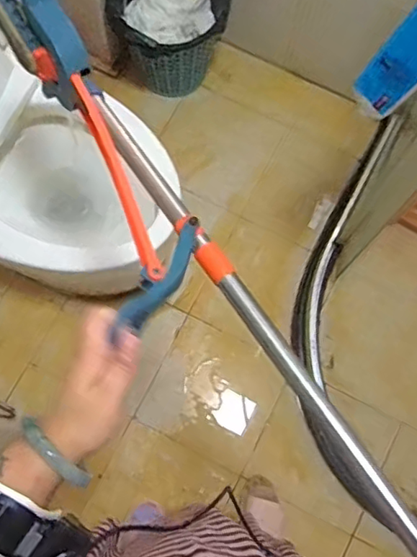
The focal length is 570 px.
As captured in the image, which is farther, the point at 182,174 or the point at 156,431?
the point at 182,174

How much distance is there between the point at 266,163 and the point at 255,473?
81.9cm

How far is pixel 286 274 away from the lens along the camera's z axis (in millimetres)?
1503

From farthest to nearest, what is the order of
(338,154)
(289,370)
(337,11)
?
(338,154) > (337,11) > (289,370)

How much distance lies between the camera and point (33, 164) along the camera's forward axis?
1.240 metres

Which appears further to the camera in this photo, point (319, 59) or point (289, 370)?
point (319, 59)

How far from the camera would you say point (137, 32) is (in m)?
1.395

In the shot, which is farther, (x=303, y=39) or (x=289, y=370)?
(x=303, y=39)

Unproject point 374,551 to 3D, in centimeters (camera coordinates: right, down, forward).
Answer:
(39.2, 64.5, 130.2)

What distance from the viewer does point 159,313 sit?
1509 mm

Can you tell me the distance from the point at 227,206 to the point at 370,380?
60.2 centimetres

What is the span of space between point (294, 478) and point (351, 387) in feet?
0.922

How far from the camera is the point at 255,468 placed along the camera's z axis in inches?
54.03

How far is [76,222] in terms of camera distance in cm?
126.9

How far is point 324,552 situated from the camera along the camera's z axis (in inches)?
53.26

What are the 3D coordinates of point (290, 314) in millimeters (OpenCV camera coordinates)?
(211, 95, 1458)

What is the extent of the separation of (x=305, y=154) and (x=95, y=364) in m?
1.230

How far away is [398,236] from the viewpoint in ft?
4.906

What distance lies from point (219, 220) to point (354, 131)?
0.417 meters

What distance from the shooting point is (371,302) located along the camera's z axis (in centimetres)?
150.0

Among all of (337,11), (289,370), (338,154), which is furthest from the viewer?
(338,154)

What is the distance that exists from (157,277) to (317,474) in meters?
1.038

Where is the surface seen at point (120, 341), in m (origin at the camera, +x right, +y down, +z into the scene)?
(-0.071, 0.052, 0.455)
